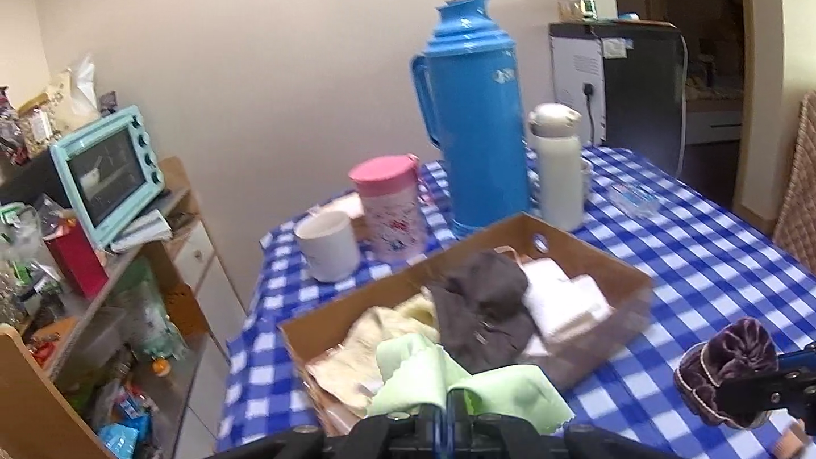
<question>If the robot visits the white bottle at pixel 554,124 first and then the white mug, which way does it travel between them, left or right?</question>
<answer>left</answer>
<question>Suppose the white bottle at pixel 554,124 stays put and the pink-lidded cup is blown away from it. Would the pink-lidded cup drift to the right in the photo?</question>
<answer>no</answer>
